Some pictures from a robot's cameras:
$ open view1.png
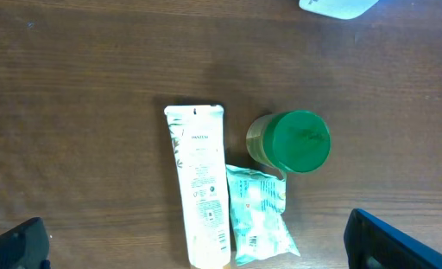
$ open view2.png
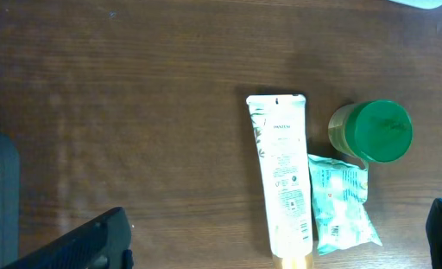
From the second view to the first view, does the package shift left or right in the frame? left
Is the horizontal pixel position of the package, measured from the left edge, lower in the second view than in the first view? no
